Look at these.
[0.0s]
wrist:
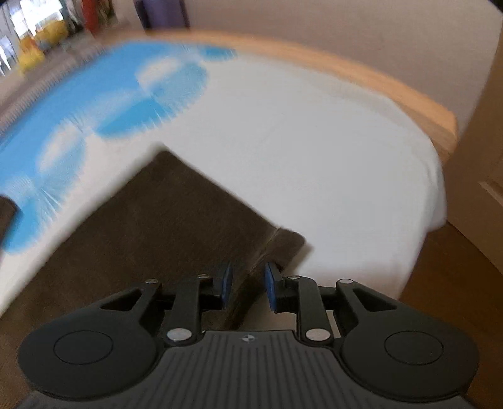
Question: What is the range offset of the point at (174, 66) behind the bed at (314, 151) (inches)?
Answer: 7.3

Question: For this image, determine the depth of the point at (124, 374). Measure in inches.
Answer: 1.5

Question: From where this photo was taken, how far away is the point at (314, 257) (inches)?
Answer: 7.4

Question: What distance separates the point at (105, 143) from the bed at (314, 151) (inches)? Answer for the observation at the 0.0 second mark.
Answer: 12.2

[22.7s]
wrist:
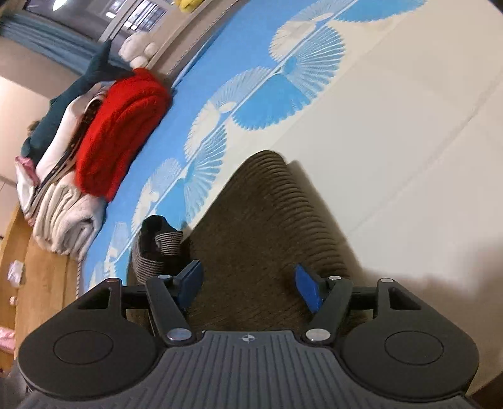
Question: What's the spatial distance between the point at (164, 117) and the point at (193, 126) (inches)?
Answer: 13.5

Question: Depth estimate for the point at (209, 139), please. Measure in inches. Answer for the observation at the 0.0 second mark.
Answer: 11.0

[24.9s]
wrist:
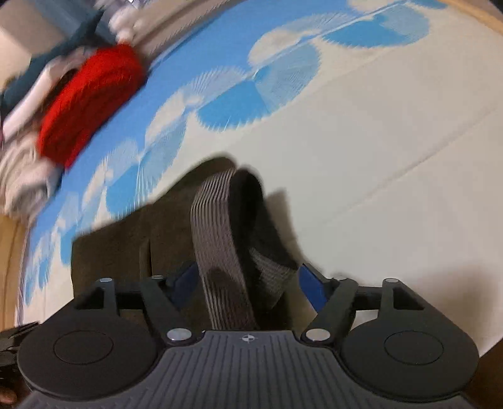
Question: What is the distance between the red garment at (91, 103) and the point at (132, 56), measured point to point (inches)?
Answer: 10.9

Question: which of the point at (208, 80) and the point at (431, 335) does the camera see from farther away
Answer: point at (208, 80)

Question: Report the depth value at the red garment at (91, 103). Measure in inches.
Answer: 26.4

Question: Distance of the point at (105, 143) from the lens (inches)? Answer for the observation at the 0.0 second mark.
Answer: 12.3

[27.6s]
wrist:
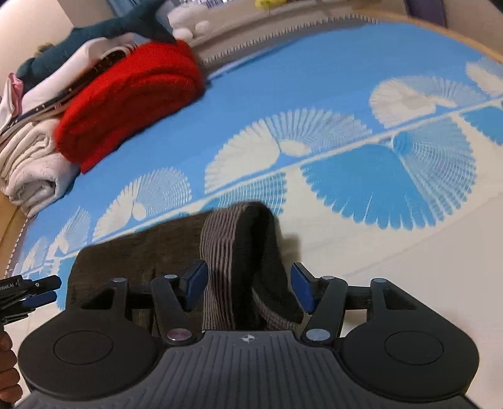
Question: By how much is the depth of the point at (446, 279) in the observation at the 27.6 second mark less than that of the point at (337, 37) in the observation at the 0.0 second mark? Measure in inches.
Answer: 15.1

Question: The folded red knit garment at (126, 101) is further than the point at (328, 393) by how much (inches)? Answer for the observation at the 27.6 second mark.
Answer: 21.3

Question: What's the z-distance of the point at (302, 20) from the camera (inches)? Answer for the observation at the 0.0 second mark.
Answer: 22.0

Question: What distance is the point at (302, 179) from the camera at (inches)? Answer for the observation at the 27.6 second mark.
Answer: 11.8

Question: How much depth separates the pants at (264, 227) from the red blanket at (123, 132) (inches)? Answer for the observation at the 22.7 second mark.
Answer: 22.6

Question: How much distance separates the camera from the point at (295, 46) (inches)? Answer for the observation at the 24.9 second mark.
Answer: 15.0

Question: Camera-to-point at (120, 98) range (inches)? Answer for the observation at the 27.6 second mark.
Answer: 22.0

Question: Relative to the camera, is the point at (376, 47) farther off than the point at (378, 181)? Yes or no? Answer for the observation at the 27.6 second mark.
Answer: yes

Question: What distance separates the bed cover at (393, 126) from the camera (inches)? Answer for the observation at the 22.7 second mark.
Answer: 8.0

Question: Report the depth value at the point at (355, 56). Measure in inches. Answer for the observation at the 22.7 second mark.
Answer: 10.4

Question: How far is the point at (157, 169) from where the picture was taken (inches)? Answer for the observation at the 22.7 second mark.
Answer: 25.2

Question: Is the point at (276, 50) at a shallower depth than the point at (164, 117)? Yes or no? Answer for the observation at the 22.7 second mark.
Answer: yes

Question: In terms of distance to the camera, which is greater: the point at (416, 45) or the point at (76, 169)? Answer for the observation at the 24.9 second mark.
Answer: point at (76, 169)

